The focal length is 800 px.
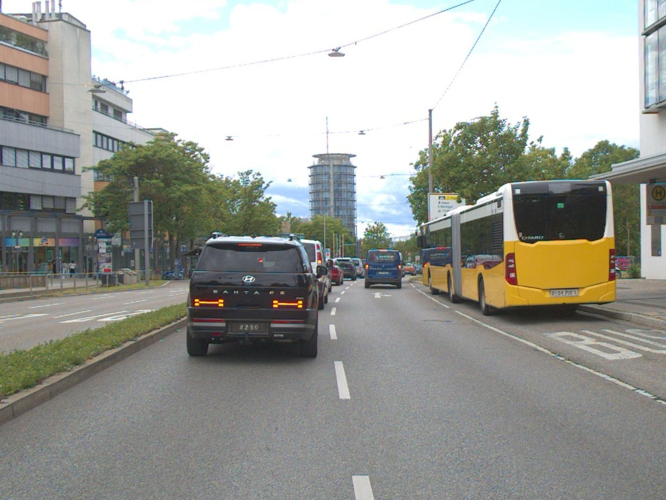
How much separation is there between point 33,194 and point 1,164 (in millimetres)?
4412

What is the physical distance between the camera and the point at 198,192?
242ft

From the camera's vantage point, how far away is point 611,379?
9.75 m

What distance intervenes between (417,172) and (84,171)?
29.4 meters

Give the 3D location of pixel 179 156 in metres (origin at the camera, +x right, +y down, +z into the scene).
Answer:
(-13.56, -7.91, 72.06)

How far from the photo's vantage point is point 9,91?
250ft

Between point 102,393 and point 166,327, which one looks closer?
point 102,393

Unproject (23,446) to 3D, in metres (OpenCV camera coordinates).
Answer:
(-2.44, 1.48, 6.50)

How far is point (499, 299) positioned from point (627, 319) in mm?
2996

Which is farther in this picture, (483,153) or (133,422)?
(483,153)

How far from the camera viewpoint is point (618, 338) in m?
13.9

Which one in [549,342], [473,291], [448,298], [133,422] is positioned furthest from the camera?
[448,298]

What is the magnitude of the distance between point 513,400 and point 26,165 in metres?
73.3

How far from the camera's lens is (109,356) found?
10.7m

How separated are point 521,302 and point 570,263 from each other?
138 centimetres

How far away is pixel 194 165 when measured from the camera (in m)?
72.4

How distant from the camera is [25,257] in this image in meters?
77.8

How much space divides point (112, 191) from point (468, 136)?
4427cm

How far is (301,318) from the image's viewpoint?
1069cm

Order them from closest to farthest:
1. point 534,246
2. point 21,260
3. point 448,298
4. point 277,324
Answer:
point 277,324 → point 534,246 → point 448,298 → point 21,260

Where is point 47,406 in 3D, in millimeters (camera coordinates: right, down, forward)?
(-2826, 1480, 8131)

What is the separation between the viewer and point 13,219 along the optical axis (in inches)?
2863

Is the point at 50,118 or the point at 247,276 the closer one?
the point at 247,276
